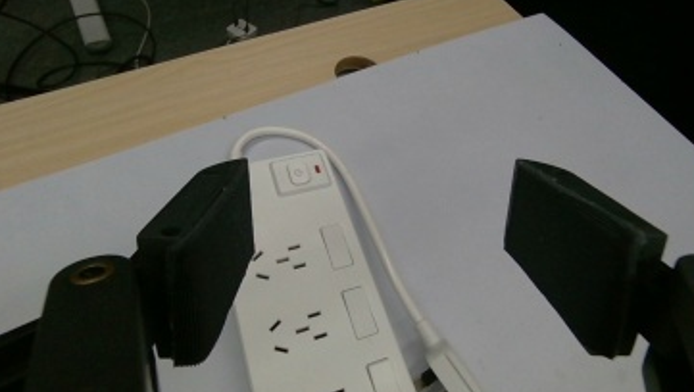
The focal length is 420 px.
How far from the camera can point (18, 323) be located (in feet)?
0.807

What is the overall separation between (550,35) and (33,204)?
51.0cm

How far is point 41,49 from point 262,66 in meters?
1.125

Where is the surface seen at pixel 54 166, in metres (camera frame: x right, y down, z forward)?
(-0.223, -0.023, 0.319)

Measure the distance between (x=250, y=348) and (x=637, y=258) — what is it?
0.682 ft

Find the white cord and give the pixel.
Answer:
(370, 223)

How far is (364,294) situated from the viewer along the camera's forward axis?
0.837ft

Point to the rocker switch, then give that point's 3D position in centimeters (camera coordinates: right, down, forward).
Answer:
[297,173], at (-3.5, -1.6, 29.1)

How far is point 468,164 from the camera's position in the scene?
0.349 metres

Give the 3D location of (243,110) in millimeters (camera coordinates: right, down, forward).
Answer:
(-86, -71, 344)

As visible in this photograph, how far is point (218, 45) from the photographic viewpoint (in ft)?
4.138

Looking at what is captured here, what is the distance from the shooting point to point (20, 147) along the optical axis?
0.323 metres

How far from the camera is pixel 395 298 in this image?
0.282 metres

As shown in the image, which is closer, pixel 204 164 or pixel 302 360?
pixel 302 360

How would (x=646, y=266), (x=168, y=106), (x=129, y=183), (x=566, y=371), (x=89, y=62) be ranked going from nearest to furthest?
(x=646, y=266) < (x=566, y=371) < (x=129, y=183) < (x=168, y=106) < (x=89, y=62)

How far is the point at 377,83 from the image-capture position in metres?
0.380

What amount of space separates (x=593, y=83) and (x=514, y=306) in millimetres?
278

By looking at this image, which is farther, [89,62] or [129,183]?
[89,62]

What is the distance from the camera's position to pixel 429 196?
327 millimetres
